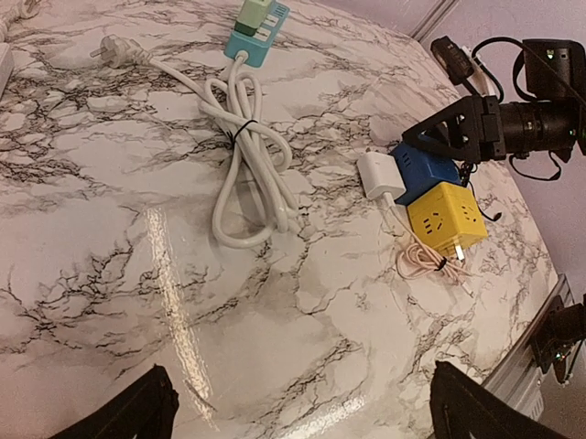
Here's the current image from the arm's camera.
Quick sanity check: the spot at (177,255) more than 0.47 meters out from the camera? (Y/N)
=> N.
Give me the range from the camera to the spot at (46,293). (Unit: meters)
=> About 0.150 meters.
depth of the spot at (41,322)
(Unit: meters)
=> About 0.142 meters.
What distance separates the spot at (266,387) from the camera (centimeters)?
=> About 19.0 centimeters.
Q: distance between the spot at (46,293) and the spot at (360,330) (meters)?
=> About 0.235 meters.
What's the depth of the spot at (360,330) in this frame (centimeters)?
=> About 24.1 centimeters.
